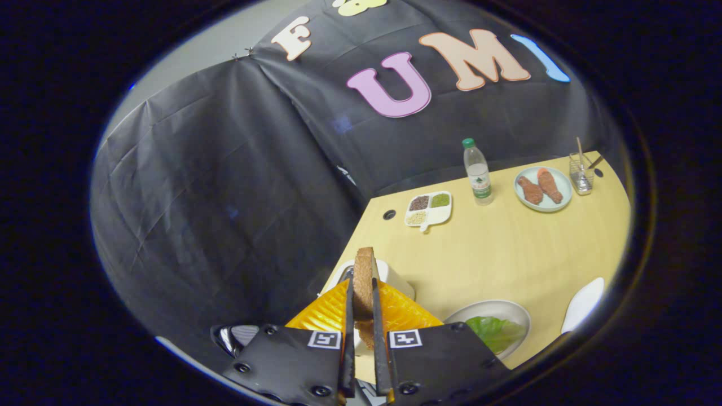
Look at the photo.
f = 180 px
[request] What's the distance to the toaster near column 395, row 278 from the camera position? (Unit: centimetres) Digits only.
[reply] 31.4
[request] Checking: how far is the point at column 326, row 239 from my camera right now? (Unit: centimetres) Digits only.
[reply] 85.4
[request] I want to know how far the point at column 234, row 232 is from the camera. (Unit: centimetres) Digits only.
[reply] 56.0
[request] From where the camera stands, is the point at column 329, row 257 or the point at column 466, row 103 closer?
[reply] point at column 466, row 103
